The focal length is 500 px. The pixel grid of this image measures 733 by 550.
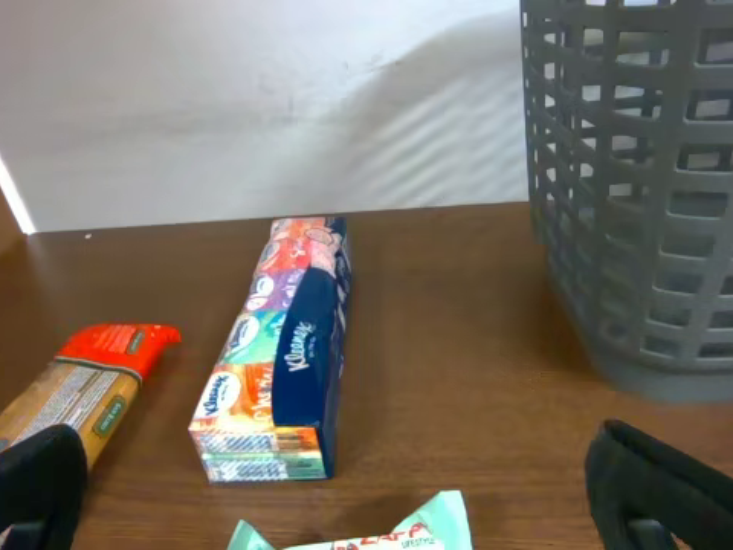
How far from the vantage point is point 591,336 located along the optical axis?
0.343 m

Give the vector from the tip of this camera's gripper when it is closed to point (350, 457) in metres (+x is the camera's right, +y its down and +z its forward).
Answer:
(-0.005, 0.077, 0.206)

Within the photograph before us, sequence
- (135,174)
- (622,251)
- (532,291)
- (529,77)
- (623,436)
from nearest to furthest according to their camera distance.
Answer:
(623,436)
(622,251)
(529,77)
(532,291)
(135,174)

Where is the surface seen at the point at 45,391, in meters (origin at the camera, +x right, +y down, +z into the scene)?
(-0.219, 0.080, 0.327)

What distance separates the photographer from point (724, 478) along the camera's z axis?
7.5 centimetres

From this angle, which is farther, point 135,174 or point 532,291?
point 135,174

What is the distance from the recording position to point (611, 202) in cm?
27.9

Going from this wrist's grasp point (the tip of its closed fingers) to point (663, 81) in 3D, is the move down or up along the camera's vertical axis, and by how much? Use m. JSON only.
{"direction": "up", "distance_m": 0.119}

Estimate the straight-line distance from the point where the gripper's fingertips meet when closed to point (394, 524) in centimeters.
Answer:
19.4

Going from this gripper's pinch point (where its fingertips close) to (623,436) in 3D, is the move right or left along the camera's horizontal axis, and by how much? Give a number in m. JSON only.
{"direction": "right", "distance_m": 0.051}

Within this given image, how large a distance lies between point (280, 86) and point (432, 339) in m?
0.346

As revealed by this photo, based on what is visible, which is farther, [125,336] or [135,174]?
[135,174]

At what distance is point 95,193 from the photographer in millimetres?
636

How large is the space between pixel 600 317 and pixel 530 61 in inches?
7.43

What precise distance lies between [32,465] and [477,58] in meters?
0.554

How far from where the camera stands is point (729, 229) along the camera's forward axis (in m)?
0.247

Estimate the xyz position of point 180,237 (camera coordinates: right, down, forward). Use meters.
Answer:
(-0.233, -0.047, 0.613)

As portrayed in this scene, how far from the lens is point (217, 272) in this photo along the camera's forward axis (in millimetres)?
523

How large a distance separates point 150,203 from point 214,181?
9.8cm

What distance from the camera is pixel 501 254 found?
49.7 centimetres

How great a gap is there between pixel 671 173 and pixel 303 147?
1.403 feet

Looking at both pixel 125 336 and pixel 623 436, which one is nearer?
pixel 623 436

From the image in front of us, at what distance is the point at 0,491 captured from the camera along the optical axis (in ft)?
0.216

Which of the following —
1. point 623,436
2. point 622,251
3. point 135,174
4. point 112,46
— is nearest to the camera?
point 623,436

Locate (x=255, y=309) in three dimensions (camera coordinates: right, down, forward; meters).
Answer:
(-0.079, 0.024, 0.350)

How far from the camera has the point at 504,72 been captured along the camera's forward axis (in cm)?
53.8

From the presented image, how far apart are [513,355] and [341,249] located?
6.57 inches
